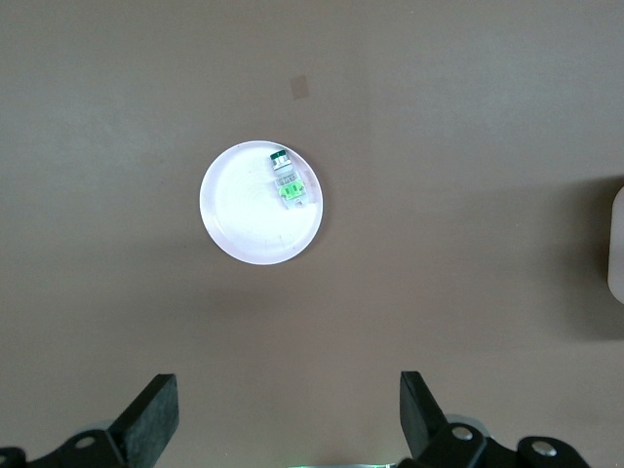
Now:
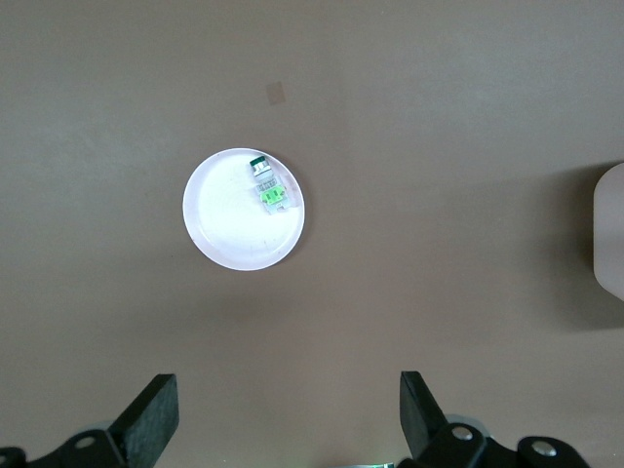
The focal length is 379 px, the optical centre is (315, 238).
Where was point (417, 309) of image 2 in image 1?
[429, 311]
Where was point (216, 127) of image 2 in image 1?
[238, 118]
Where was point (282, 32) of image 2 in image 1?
[310, 26]
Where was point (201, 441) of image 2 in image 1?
[204, 433]
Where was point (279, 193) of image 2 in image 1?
[298, 188]
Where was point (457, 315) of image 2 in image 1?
[469, 319]
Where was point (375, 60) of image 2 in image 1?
[402, 60]
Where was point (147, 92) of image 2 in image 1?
[169, 79]
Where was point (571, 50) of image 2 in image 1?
[599, 59]
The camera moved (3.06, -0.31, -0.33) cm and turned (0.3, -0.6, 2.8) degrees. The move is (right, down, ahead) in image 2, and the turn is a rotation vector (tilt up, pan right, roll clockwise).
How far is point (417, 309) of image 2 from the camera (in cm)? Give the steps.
Same point in image 1: (429, 311)
Lens distortion: small
Corrected for the turn = (429, 311) rotated by (-0.3, 0.6, -2.8) degrees = (437, 308)
Disparity in x = 437 - 417 = 20 px
Pixels from centre = 437 - 315 = 122 px
Depth = (focal length * move right - pixels from centre * move ahead) / disparity = (379 * 3.06 - 122 * (-0.33)) / 20 = (1159.74 - (-40.26)) / 20 = 1200 / 20 = 60.0 cm
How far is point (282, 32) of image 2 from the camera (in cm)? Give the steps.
Same point in image 1: (310, 26)
Lens distortion: small
Corrected for the turn = (310, 26) rotated by (-0.3, 0.6, -2.8) degrees = (304, 29)
Disparity in x = 304 - 282 = 22 px
Pixels from centre = 304 - 315 = -11 px
Depth = (focal length * move right - pixels from centre * move ahead) / disparity = (379 * 3.06 - (-11) * (-0.33)) / 22 = (1159.74 - 3.63) / 22 = 1156.11 / 22 = 52.6 cm
